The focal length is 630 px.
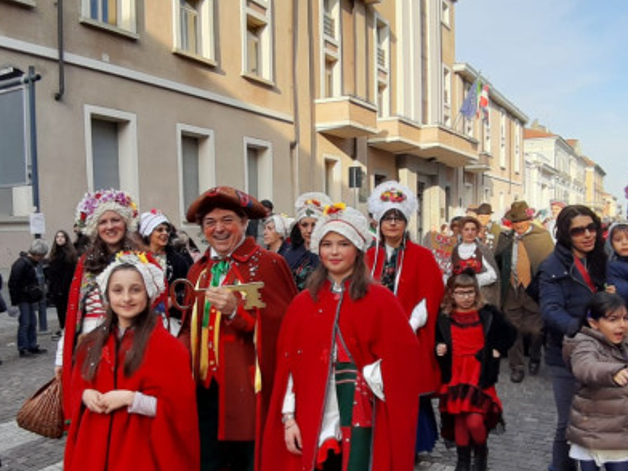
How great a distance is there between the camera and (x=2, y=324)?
453 inches

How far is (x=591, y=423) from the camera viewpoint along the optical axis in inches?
130

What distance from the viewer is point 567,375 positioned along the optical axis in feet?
12.7

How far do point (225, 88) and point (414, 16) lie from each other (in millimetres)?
14712

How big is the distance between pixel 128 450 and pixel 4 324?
10.4m

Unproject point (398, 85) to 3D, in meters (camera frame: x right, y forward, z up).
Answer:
(3.83, 29.47, 6.77)

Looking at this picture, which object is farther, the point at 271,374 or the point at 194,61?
the point at 194,61

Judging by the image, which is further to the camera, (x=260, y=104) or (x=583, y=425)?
(x=260, y=104)

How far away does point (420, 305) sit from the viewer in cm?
439

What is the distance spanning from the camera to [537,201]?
69433 millimetres

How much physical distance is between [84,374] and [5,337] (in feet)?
29.8

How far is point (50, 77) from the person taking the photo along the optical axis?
1396 cm

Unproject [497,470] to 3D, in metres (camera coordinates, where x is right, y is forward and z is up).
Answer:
(1.39, 4.66, -1.78)

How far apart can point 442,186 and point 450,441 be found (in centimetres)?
3035

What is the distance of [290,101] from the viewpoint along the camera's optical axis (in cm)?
2156

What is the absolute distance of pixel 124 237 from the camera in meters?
4.05

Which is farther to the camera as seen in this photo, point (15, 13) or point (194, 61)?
point (194, 61)

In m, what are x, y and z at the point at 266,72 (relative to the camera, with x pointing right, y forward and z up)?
(-1.51, 20.47, 5.12)

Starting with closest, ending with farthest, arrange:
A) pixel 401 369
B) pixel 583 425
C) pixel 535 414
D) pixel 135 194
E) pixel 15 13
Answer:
1. pixel 401 369
2. pixel 583 425
3. pixel 535 414
4. pixel 15 13
5. pixel 135 194

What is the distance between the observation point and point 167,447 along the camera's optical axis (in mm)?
2557

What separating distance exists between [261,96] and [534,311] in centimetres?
1439

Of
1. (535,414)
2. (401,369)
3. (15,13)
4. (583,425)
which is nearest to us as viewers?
(401,369)

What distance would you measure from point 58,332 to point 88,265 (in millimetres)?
7811
